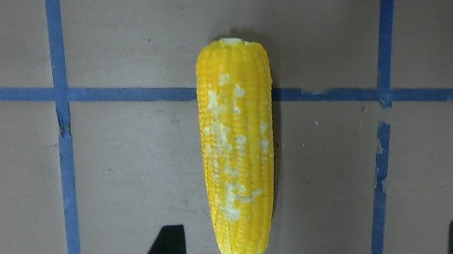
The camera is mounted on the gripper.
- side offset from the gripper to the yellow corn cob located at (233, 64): left: 4.2 cm
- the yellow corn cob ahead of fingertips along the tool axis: 11.5 cm
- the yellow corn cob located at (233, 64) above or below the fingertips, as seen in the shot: above
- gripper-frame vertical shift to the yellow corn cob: up: 5.4 cm
